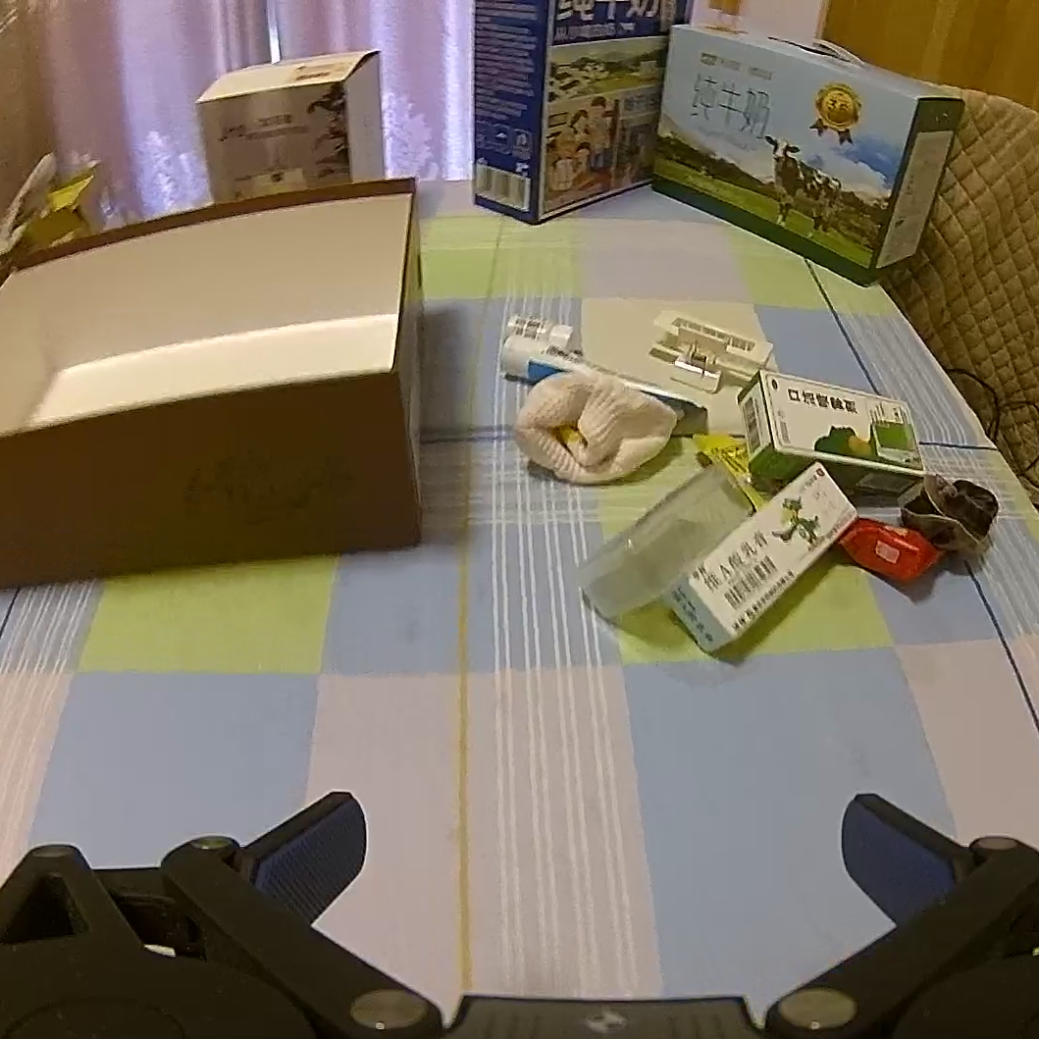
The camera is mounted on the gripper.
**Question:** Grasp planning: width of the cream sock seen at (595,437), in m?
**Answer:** roughly 0.083 meters

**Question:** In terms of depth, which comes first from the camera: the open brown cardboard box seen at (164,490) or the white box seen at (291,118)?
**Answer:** the open brown cardboard box

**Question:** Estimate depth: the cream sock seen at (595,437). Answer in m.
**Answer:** About 0.392 meters.

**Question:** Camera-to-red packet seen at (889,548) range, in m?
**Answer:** Its depth is about 0.373 meters.

